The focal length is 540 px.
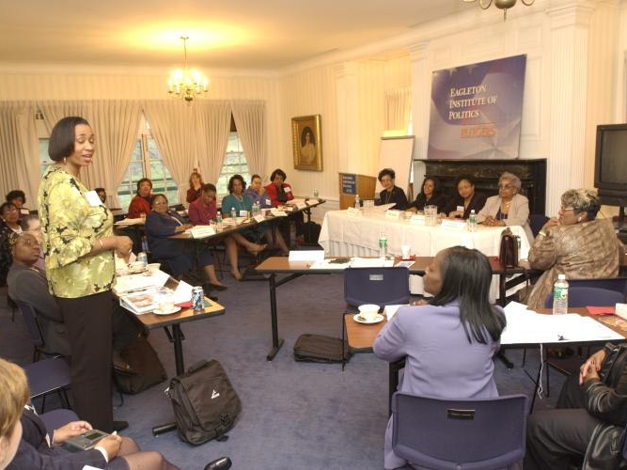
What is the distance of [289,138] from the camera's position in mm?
11291

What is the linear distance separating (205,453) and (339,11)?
5.27 m

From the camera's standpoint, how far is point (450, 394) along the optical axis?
6.98 feet

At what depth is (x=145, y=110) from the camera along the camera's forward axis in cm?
996

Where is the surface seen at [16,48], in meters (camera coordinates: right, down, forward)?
(-4.22, -2.65, 7.56)

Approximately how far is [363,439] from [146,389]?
1709 mm

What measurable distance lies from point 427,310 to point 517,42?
557 cm

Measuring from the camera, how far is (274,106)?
37.1 feet

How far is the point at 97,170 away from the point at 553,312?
8.55m

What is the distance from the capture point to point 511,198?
582 cm

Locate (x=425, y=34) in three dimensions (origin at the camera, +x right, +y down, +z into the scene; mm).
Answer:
(1588, -2852, 7643)

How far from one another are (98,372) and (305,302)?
319cm

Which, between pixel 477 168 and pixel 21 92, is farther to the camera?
pixel 21 92

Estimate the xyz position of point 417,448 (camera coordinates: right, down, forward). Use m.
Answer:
(0.39, 0.80, 2.02)

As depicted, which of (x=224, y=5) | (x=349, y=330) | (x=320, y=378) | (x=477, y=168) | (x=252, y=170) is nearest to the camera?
(x=349, y=330)

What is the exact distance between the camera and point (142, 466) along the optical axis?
2.15 metres

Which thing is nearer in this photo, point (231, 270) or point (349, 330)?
point (349, 330)

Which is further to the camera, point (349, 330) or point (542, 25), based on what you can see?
point (542, 25)

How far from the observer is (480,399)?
189 cm

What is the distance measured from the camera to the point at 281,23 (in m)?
6.88

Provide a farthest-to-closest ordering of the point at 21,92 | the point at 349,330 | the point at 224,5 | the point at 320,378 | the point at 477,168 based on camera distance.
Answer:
1. the point at 21,92
2. the point at 477,168
3. the point at 224,5
4. the point at 320,378
5. the point at 349,330

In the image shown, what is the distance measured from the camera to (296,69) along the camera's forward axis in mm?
10567

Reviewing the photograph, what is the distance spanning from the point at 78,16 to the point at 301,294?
3.98 m
